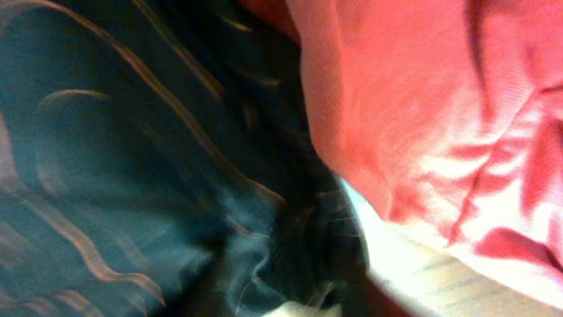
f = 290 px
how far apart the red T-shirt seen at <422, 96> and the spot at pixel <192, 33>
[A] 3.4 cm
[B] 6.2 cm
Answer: B
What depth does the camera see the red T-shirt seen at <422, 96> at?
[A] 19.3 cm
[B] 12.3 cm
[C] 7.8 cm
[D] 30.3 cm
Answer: C
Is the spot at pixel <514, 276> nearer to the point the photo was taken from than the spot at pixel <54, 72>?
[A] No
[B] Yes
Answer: A
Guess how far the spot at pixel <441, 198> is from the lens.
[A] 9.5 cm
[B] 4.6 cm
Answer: A
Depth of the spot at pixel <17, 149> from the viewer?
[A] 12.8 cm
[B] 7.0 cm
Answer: B
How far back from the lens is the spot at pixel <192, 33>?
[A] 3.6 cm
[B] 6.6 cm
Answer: B
